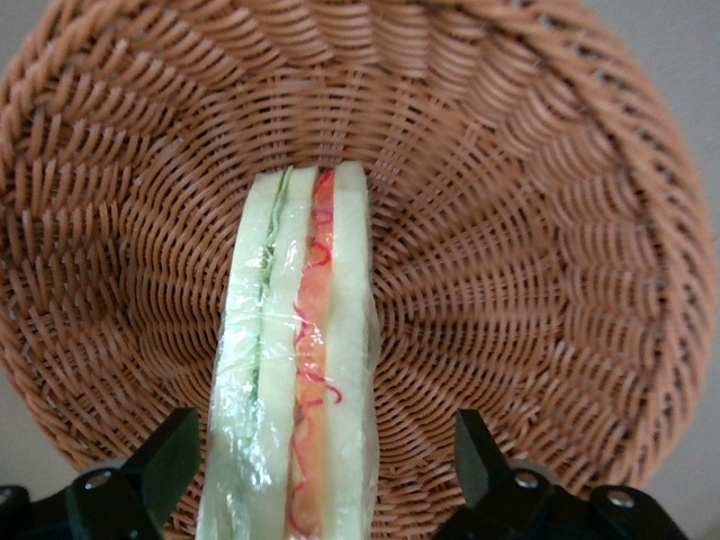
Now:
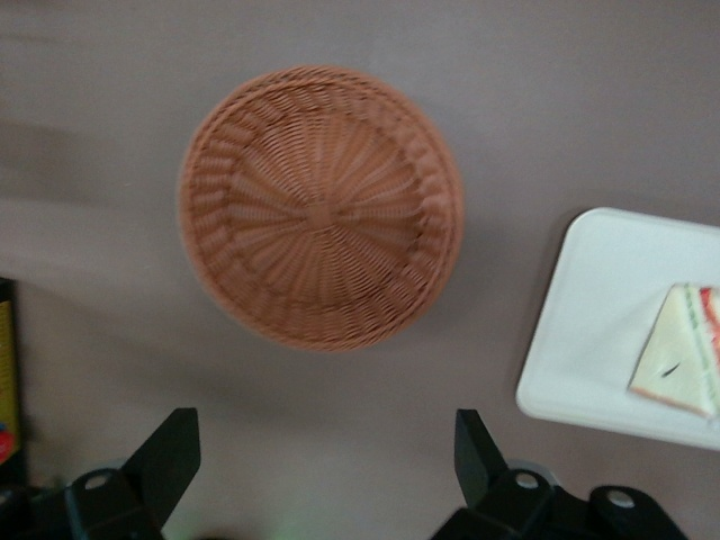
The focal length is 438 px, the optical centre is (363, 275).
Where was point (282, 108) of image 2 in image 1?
[340, 40]
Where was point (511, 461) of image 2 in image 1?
on the gripper
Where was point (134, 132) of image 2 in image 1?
out of view
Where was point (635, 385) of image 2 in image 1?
out of view
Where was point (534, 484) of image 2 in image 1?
on the gripper
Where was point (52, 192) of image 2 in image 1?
out of view
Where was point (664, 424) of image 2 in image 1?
out of view
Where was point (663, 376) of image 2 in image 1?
out of view
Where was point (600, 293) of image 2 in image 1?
out of view
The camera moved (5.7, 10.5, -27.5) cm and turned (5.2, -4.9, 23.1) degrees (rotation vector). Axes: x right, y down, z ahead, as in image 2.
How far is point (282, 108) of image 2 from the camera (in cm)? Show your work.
In image 1: (340, 40)
Lens distortion: small
With the camera's turn undone = (340, 40) rotated by (-5.2, 4.9, -23.1) degrees = (298, 109)
Shift in x = 298 − 282 = 16 px
Pixels from centre = 298 − 363 = -65 px
Depth = (focal length × move right − pixels from centre × move ahead) / shift = (438 × 5.7 − (-65) × (-27.5)) / 16 = (2496.6 − 1787.5) / 16 = 709.1 / 16 = 44.3 cm
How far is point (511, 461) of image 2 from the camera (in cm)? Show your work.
In image 1: it moves with the camera, so can't triangulate
Estimated depth ≈ 57.7 cm
